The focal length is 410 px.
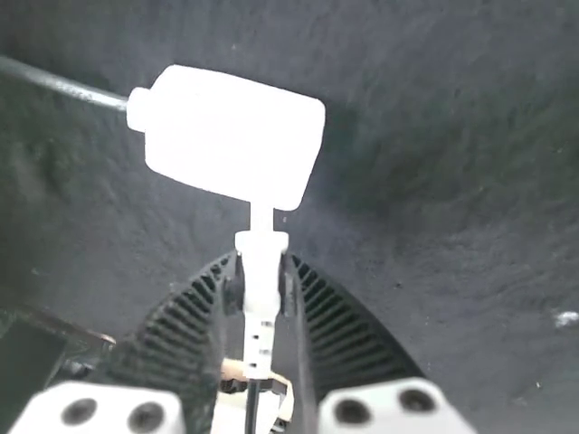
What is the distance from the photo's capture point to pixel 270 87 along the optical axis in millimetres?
118

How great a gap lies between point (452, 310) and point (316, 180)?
0.09 meters

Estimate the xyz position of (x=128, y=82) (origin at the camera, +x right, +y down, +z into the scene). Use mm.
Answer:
(-47, -39, 125)

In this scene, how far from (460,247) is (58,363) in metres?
0.23

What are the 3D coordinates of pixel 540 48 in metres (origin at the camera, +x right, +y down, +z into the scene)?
(0.064, -0.041, 0.102)

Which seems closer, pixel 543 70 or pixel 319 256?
pixel 543 70

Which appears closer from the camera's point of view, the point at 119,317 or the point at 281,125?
the point at 281,125

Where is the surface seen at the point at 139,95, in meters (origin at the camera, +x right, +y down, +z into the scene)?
(-0.038, -0.030, 0.108)

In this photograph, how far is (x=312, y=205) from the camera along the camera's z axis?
0.488ft

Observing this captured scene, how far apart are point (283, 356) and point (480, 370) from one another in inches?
4.01

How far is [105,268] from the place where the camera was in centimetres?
19.3

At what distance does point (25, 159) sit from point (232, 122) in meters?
0.09

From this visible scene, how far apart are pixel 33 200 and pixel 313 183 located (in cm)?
11.5

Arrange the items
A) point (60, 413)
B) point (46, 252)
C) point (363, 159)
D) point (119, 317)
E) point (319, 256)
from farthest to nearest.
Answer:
point (119, 317)
point (46, 252)
point (319, 256)
point (363, 159)
point (60, 413)

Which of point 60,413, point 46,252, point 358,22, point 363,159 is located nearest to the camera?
point 60,413

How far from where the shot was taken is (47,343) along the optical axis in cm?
24.0

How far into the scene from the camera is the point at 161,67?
0.392ft

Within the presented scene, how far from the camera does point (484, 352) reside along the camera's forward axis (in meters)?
0.20

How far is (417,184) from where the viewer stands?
0.14 metres

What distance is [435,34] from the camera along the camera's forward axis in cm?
10.4

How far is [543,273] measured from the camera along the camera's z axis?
0.514 ft

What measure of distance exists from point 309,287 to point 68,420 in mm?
62

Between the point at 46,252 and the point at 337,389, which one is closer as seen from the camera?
the point at 337,389
